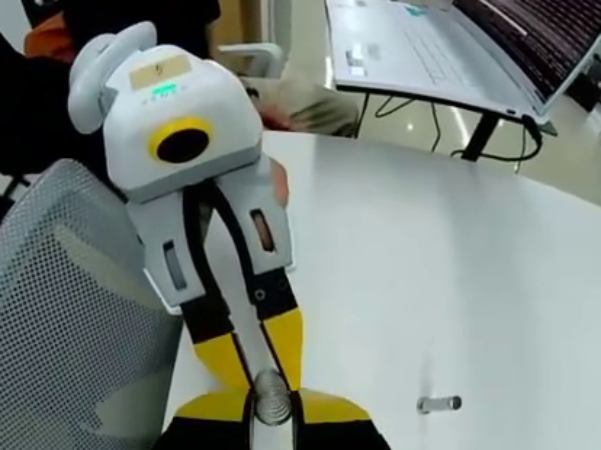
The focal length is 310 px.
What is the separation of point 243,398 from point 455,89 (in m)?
0.331

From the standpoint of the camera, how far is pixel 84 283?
0.623 ft

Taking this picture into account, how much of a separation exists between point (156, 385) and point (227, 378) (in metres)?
0.174

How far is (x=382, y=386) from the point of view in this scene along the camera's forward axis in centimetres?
24.2

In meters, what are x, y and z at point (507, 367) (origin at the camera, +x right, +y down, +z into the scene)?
(0.231, 0.144, 0.251)

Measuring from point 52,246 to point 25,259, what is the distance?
0.024 m

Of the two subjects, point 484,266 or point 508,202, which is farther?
point 508,202

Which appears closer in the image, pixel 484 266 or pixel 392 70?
pixel 392 70

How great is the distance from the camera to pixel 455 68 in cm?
30.0

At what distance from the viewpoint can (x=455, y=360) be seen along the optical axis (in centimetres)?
25.7

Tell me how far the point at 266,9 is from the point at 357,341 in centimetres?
196.8

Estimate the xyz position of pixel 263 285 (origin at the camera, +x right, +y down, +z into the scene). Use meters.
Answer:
(-0.019, 0.031, 0.154)

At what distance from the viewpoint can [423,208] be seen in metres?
0.361

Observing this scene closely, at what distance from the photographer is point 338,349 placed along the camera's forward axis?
0.855 ft

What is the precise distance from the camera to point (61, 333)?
0.546ft

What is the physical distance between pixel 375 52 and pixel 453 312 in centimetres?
29.6

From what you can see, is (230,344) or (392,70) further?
(392,70)

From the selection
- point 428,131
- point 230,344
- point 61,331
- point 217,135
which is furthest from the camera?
point 428,131

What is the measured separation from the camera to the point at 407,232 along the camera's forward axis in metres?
0.338

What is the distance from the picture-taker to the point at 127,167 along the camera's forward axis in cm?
11.2

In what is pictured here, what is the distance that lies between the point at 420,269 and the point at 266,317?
0.719 ft

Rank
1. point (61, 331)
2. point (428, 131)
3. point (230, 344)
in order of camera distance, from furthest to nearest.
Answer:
point (428, 131)
point (61, 331)
point (230, 344)

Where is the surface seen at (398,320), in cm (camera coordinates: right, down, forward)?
(9.7, 9.0, 27.9)
